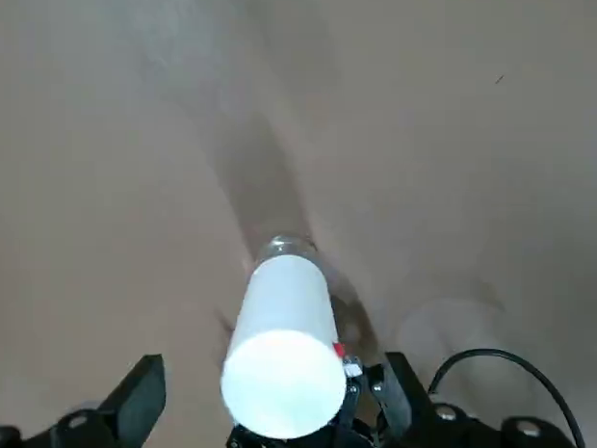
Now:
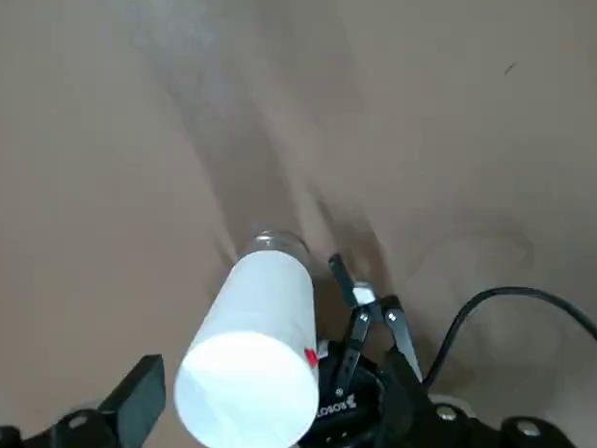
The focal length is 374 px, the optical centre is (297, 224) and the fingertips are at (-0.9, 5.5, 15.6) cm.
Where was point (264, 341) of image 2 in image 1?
[300, 338]
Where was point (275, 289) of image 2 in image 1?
[299, 290]
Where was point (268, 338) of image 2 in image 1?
[302, 335]
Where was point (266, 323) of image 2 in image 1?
[299, 321]
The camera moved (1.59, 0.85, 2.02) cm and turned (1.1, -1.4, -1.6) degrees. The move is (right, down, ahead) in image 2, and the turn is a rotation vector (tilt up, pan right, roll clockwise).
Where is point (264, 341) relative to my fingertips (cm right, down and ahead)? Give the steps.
In image 1: (300, 338)
Lens distortion: small
With the camera's turn undone = (300, 338) rotated by (-1.1, 1.4, 1.6) degrees = (306, 346)
Parallax in x = 306 - 264 = 42 px
Pixels from centre = 306 - 297 = 9 px
Depth = (focal length * move right - pixels from centre * move ahead) / parallax = (374 * 1.59 - 9 * 2.02) / 42 = (594.66 - 18.18) / 42 = 576.48 / 42 = 13.7 cm
Right of the camera = (x - centre x) * depth / focal length = (264 - 297) * 13.7 / 374 = -1.2 cm
Down from the camera = (y - centre y) * depth / focal length = (341 - 224) * 13.7 / 374 = 4.3 cm
Offset = (right, down, depth) - fingertips = (-1.2, 4.3, 13.7) - (-0.9, 5.5, 15.6) = (-0.3, -1.2, -1.9) cm
Between the fingers? maybe
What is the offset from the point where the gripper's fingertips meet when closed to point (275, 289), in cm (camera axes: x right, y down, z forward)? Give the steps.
In image 1: (299, 290)
Lens distortion: small
With the camera's turn undone = (299, 290) rotated by (-1.1, 1.4, 1.6) degrees = (306, 298)
Parallax in x = 306 - 275 = 31 px
Pixels from centre = 306 - 297 = 9 px
Depth = (focal length * move right - pixels from centre * move ahead) / parallax = (374 * 1.59 - 9 * 2.02) / 31 = (594.66 - 18.18) / 31 = 576.48 / 31 = 18.6 cm
Right of the camera = (x - centre x) * depth / focal length = (275 - 297) * 18.6 / 374 = -1.1 cm
Down from the camera = (y - centre y) * depth / focal length = (289 - 224) * 18.6 / 374 = 3.2 cm
Offset = (right, down, depth) - fingertips = (-1.1, 3.2, 18.6) - (-0.9, 5.5, 15.6) = (-0.2, -2.3, 3.0) cm
Between the fingers? no
